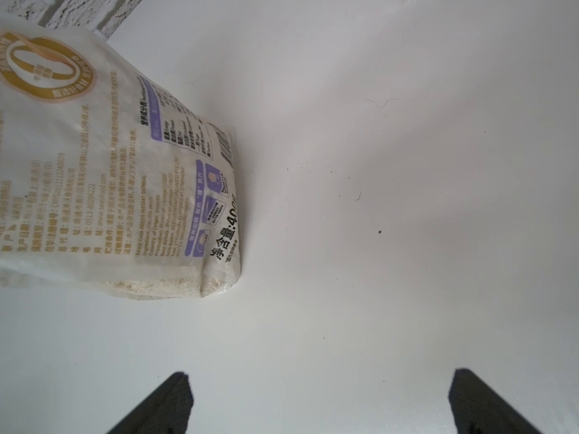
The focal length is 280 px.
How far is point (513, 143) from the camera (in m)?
0.175
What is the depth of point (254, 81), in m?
0.282
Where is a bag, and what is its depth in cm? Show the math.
Location: (85, 176)
Endpoints: (86, 30), (86, 287)
Span in pixels = 287 - 30 = 257 px
Real span ~ 15.0 cm
Distance = focal length * real span / span in pixels = 280 * 15.0 / 257 = 16.3 cm
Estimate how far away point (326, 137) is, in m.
0.234
